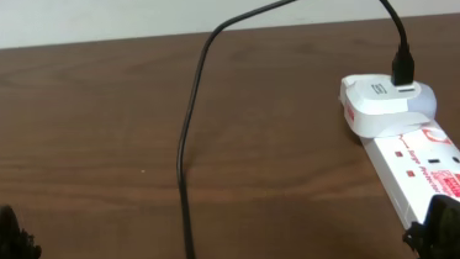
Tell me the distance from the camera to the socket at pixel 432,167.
30.0cm
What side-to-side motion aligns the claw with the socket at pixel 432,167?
16.4cm to the right
